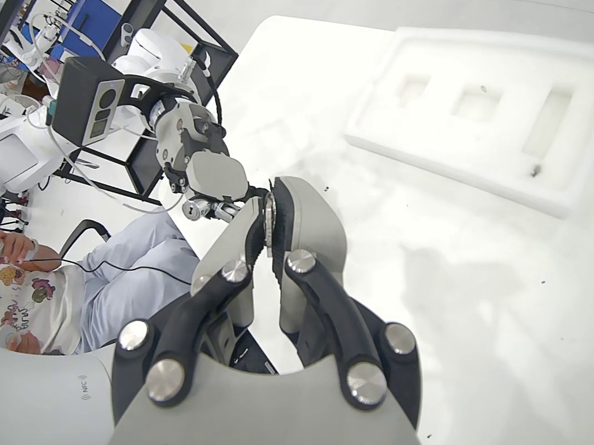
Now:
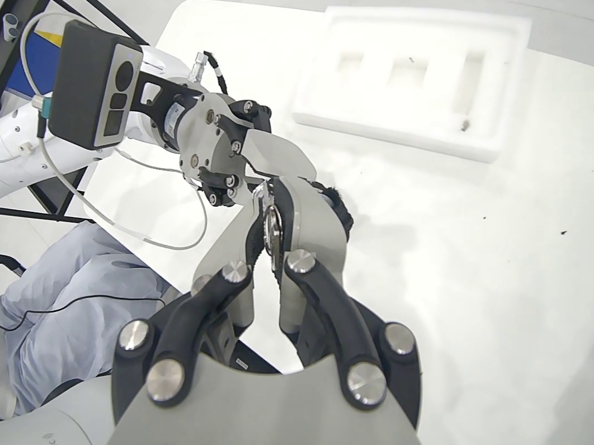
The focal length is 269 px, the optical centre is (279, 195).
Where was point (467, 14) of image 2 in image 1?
[557, 42]
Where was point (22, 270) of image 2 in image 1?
[107, 237]
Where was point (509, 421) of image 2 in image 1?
out of view
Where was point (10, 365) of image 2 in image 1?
[83, 310]
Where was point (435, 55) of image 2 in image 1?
[513, 86]
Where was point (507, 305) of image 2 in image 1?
[548, 389]
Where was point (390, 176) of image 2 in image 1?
[439, 214]
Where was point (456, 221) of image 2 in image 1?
[508, 279]
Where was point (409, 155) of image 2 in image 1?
[466, 194]
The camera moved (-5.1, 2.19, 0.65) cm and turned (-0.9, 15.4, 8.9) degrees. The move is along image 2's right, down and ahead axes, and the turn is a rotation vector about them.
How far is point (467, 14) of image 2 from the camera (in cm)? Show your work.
Same point in image 1: (557, 42)
Lens distortion: too large to triangulate
Depth by eye: about 36.6 cm
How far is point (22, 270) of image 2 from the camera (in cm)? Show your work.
Same point in image 1: (107, 237)
Lens distortion: too large to triangulate
Depth by eye: about 77.9 cm
